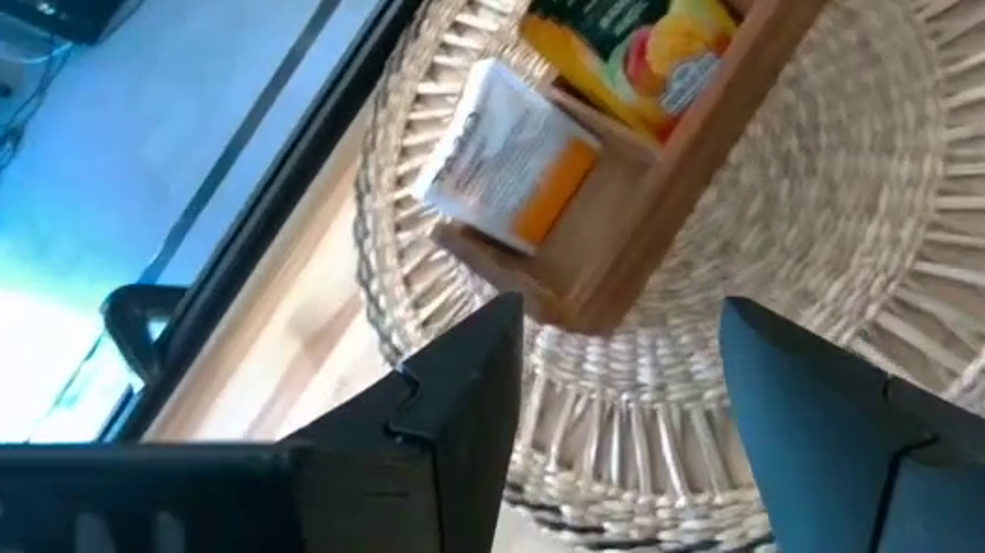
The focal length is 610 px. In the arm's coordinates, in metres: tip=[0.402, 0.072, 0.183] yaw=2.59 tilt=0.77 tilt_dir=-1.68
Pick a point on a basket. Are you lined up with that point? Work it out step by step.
Basket: pixel (916, 215)
Going straight down, the gripper lands at: (756, 385)
Gap right in the image ~ 0.071 m
Gap up in the image ~ 0.065 m
Image right, in the arm's axes = (cos(yaw), sin(yaw)) = (cos(2.59), sin(2.59)) = (-0.852, 0.524)
Image up, in the arm's axes = (-sin(yaw), cos(yaw)) = (-0.524, -0.852)
Move = gap right * image right + gap up * image up = 0.071 * (-0.852, 0.524) + 0.065 * (-0.524, -0.852) = (-0.095, -0.018) m
New position = tip + move = (0.402, 0.072) + (-0.095, -0.018) = (0.307, 0.054) m
Length of the move = sqrt((-0.095)**2 + (-0.018)**2) = 0.097 m
Lined up (within 0.02 m)? 0.097 >= 0.02, so no
